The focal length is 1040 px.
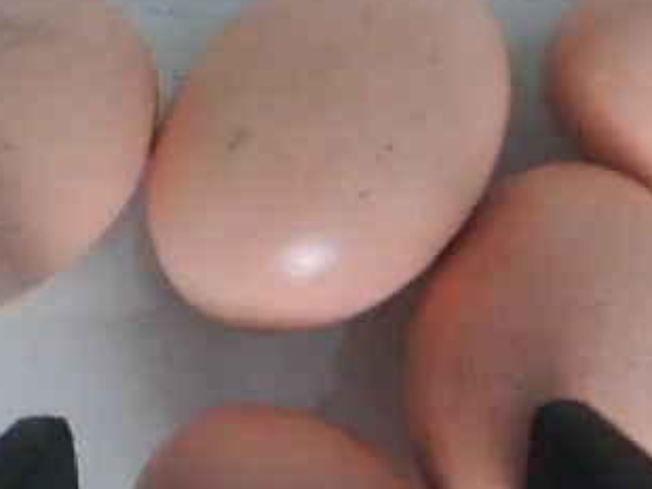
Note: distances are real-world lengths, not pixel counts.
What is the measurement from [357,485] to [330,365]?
5.1 centimetres

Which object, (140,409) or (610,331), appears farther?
(140,409)

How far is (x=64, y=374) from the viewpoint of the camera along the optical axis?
162 mm

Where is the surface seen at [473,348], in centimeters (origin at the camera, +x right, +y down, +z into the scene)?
(1.9, 1.3, 13.2)

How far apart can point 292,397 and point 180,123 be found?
56mm

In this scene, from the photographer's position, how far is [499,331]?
131mm

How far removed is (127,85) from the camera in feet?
0.42

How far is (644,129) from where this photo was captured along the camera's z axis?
147 millimetres

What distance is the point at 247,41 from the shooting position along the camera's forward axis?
131 mm

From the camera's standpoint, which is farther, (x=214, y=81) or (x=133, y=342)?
(x=133, y=342)

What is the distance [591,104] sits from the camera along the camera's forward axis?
150mm

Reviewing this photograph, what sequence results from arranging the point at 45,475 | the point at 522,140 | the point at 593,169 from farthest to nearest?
the point at 522,140, the point at 593,169, the point at 45,475

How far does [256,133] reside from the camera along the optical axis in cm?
12.5

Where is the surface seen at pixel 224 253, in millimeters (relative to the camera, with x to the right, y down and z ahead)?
(-12, 1, 125)

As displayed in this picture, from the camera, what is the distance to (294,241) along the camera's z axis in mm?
123

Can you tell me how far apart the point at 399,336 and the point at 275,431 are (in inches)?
2.08

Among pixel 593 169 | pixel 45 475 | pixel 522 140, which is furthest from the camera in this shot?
pixel 522 140

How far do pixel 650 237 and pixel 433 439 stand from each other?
0.04 m

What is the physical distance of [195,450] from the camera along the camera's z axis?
12.5 centimetres

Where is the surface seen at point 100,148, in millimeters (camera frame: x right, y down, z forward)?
(-27, -11, 123)

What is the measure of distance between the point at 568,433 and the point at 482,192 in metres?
0.04

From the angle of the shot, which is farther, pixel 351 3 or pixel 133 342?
pixel 133 342

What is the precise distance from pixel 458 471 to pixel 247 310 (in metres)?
0.03
